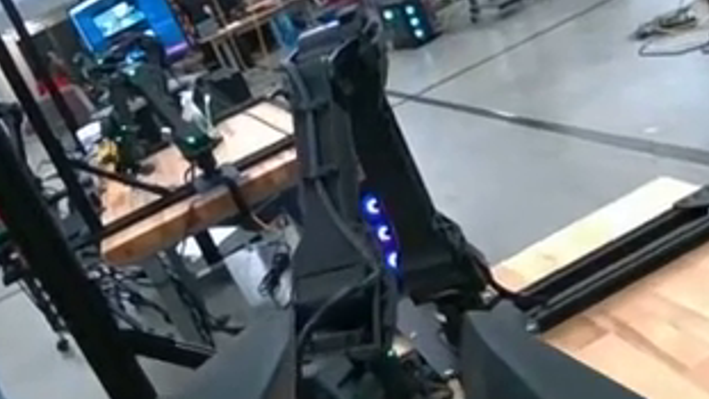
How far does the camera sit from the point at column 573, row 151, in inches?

137.4 in

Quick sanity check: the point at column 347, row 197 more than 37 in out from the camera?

No

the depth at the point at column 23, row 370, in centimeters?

357.6 cm

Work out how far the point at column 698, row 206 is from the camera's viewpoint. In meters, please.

0.941 m

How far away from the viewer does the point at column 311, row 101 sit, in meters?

0.623 m

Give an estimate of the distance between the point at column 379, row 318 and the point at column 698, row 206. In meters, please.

0.572 m

